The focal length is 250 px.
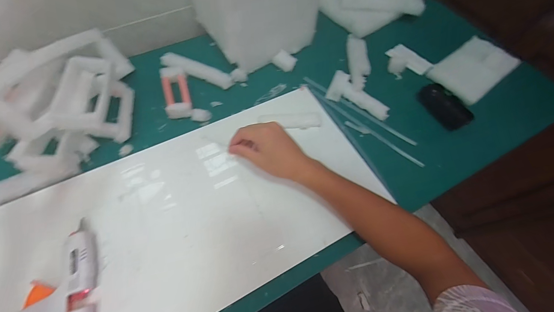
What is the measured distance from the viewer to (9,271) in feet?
1.177

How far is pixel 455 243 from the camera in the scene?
1.161 meters

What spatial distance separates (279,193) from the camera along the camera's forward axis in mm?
408

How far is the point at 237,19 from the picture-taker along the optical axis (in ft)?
1.524

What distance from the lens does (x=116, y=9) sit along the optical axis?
55.3cm

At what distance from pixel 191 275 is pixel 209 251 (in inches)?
1.57

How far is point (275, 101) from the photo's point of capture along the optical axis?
521mm

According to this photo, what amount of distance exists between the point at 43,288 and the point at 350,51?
69.4 centimetres

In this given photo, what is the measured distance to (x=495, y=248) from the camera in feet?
3.331

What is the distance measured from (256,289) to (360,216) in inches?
7.32

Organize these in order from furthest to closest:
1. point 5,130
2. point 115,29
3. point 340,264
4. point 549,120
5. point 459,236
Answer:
point 459,236
point 340,264
point 115,29
point 549,120
point 5,130

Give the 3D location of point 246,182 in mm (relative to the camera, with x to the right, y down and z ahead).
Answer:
(-51, 45, 418)

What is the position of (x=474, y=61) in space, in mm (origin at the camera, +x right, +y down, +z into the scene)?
(433, -207, 535)

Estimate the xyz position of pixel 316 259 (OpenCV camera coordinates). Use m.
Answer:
(0.060, 0.158, 0.379)

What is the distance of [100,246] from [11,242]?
5.21 inches

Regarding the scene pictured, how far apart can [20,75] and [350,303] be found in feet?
3.843

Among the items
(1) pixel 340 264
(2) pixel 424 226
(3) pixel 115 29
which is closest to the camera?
(2) pixel 424 226

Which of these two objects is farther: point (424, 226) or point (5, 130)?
point (5, 130)

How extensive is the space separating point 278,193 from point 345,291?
82.2 centimetres

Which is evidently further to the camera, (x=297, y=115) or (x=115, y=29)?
(x=115, y=29)

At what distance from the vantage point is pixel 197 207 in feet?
1.326

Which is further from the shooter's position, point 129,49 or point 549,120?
point 129,49

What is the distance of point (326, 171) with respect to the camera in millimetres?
386
